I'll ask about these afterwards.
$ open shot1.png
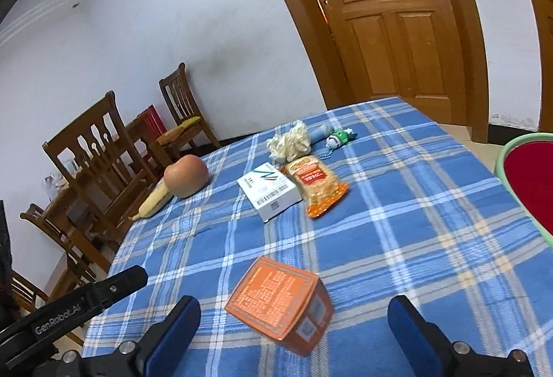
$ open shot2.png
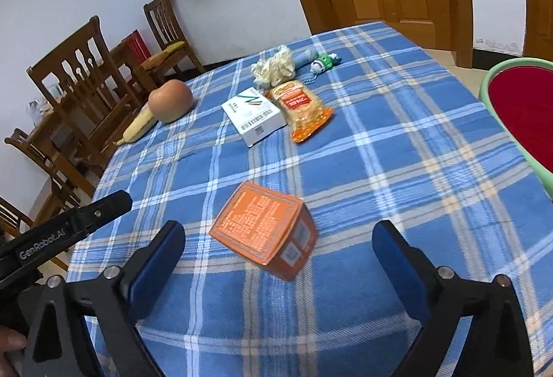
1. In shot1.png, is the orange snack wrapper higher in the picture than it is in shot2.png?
no
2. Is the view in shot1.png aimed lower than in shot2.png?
no
